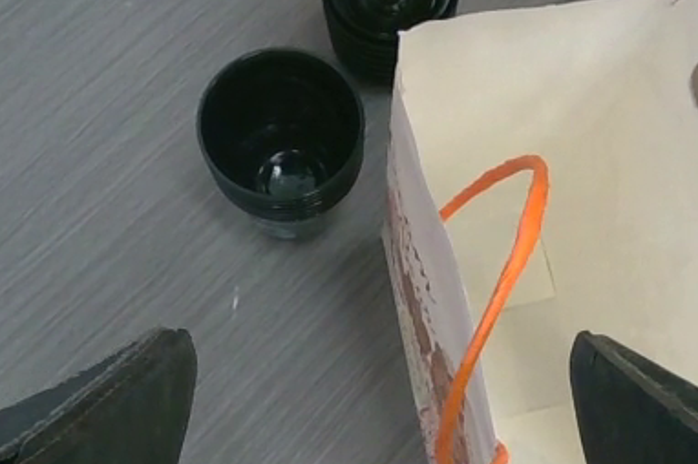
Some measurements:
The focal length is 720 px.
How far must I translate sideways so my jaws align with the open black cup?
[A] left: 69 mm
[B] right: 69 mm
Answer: [A]
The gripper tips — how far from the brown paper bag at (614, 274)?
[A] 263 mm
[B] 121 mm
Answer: [A]
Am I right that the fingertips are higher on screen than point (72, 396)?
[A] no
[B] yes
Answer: [B]
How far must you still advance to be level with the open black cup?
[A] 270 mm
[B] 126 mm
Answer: [A]
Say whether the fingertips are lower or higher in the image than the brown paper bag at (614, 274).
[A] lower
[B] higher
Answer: [A]
